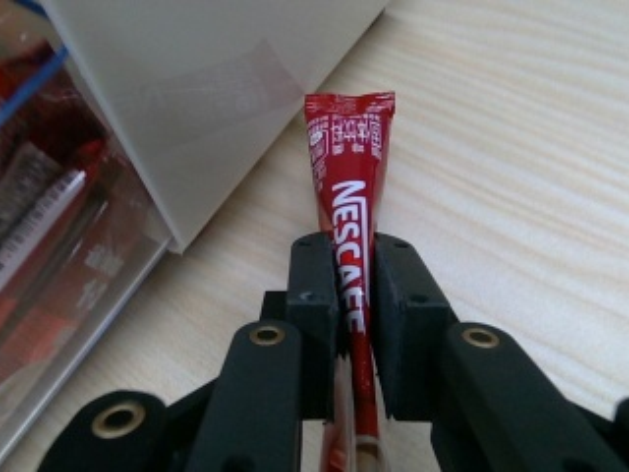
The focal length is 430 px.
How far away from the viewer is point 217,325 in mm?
123

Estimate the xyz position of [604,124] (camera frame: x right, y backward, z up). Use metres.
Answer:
(0.109, -0.163, 0.042)

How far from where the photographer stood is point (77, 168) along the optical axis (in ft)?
0.241

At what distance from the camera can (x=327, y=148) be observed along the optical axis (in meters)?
0.103

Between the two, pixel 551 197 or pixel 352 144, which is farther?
pixel 551 197

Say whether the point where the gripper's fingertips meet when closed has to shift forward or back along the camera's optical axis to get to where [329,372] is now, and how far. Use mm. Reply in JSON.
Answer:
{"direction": "back", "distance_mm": 39}

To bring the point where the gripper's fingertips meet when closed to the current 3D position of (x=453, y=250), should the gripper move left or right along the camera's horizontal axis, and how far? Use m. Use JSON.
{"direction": "right", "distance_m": 0.037}

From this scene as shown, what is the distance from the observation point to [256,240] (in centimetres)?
13.6

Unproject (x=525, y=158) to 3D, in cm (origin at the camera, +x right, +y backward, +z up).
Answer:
(7.6, -15.4, 2.8)

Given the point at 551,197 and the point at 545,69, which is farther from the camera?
the point at 545,69

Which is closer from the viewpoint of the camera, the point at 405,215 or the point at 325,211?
the point at 325,211

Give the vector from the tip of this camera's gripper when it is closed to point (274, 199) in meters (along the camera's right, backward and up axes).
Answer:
(-0.020, -0.031, 0.019)

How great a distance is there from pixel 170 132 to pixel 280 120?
0.039 meters

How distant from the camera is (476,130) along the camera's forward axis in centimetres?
16.0

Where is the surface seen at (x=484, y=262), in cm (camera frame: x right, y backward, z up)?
(5.3, -13.5, -0.8)

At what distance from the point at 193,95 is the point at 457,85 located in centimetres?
12.2

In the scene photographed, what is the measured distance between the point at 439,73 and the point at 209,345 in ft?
0.447

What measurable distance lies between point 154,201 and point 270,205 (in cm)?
5.0

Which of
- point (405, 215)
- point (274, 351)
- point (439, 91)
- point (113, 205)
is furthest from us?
point (439, 91)

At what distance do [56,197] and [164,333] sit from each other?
0.060m

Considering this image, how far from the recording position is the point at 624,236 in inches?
5.52

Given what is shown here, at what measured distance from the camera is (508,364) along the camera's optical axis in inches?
2.40

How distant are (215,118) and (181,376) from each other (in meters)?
0.069

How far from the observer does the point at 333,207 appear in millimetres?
97

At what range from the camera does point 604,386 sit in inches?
4.65

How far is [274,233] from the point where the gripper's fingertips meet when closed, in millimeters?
32

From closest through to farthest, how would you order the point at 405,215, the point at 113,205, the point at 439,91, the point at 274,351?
the point at 274,351 < the point at 113,205 < the point at 405,215 < the point at 439,91
